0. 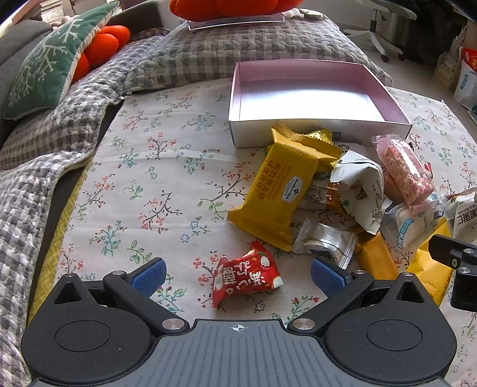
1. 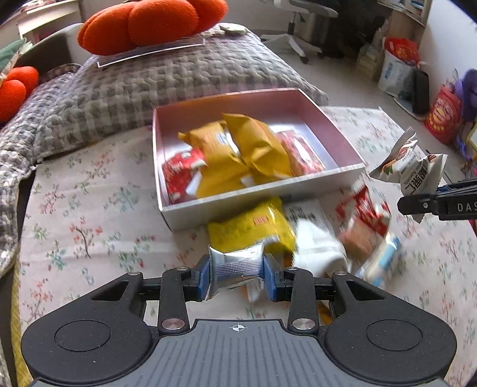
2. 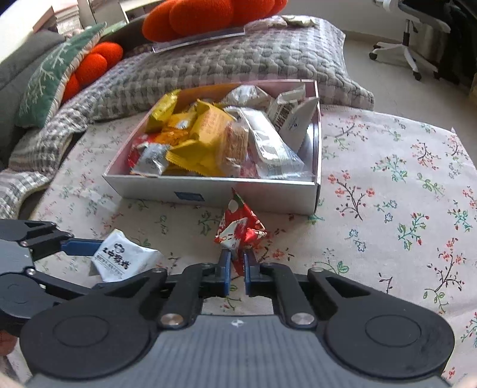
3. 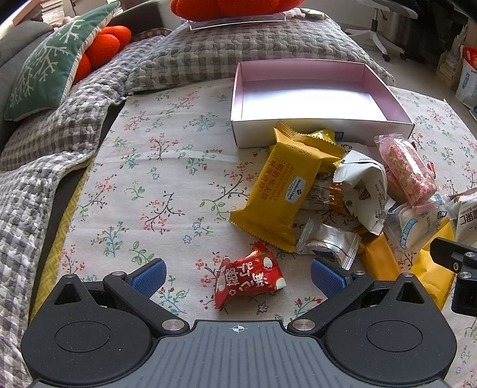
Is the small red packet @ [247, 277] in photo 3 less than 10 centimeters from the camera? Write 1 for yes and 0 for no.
0

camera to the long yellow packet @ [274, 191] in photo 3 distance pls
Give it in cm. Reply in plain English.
I'd estimate 19.8 centimeters.

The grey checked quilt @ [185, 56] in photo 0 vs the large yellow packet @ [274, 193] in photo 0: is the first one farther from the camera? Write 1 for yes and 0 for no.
1

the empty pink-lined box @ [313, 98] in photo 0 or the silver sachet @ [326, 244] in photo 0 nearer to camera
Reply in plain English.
The silver sachet is the nearer one.

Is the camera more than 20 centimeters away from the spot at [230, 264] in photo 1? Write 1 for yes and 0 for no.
0

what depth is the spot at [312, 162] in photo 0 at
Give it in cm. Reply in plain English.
19.0 centimeters or so.

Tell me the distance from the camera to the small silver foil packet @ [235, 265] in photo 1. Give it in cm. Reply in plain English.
It's roughly 13.8 centimeters from the lens.

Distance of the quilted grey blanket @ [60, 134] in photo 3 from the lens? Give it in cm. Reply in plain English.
The depth is 32.0 centimeters.

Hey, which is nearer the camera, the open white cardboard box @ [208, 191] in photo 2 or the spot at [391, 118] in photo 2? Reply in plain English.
The open white cardboard box @ [208, 191] in photo 2 is closer.

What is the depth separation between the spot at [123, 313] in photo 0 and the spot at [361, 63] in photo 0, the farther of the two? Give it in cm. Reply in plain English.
by 28.5 centimeters

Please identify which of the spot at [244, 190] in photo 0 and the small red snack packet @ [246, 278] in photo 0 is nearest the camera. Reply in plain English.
the small red snack packet @ [246, 278] in photo 0

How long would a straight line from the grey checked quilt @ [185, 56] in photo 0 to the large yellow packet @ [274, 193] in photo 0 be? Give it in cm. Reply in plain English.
Somewhere around 37.6 centimeters.

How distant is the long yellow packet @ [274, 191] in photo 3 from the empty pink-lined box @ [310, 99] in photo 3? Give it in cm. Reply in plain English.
Just about 23.4 centimeters.

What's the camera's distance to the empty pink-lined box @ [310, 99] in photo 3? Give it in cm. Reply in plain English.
Roughly 33.4 centimeters.

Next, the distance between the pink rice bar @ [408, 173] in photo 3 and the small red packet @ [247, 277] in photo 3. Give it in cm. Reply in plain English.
Roughly 19.6 centimeters.

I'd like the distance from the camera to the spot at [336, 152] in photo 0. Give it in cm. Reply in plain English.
Estimated at 19.7 centimeters.

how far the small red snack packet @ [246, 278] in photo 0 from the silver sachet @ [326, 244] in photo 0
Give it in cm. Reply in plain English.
Around 7.9 centimeters, point to point.

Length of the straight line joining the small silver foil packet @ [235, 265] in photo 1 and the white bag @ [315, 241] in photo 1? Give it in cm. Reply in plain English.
9.1 centimeters

